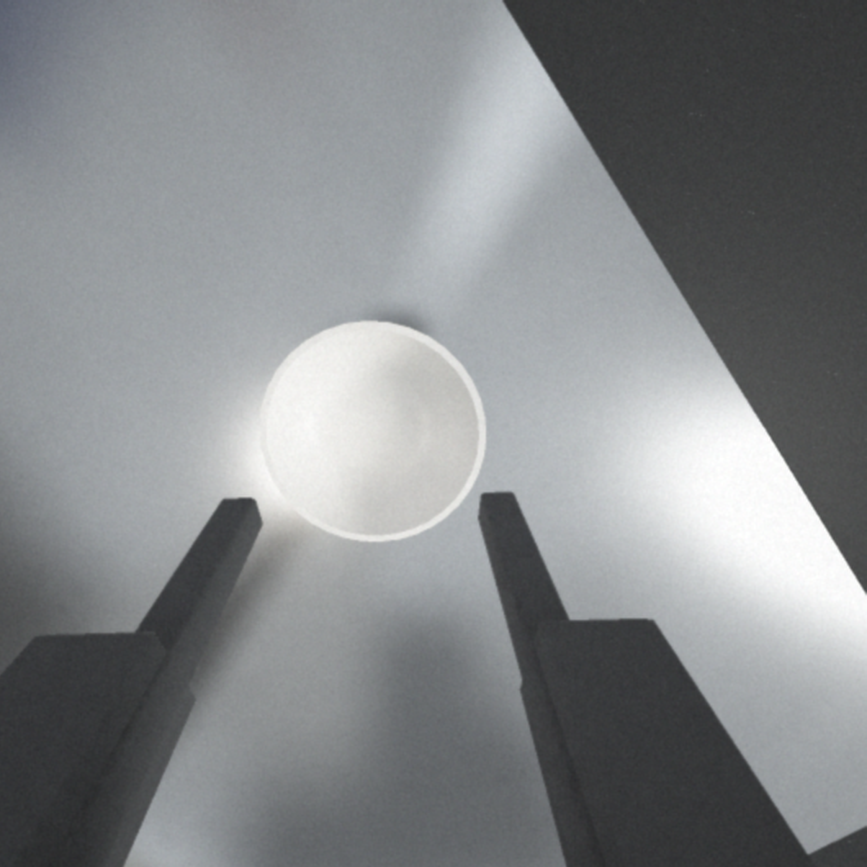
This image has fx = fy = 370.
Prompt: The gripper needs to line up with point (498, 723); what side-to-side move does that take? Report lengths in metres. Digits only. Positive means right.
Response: 0.073

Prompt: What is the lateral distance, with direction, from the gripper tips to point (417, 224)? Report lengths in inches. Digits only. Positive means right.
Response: 0.7

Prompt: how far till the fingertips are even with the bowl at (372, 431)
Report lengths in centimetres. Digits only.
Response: 8.0

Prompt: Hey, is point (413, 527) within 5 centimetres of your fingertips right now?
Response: no

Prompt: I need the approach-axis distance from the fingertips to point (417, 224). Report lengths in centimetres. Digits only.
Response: 10.7

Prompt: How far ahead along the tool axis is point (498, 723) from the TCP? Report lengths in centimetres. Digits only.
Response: 3.2

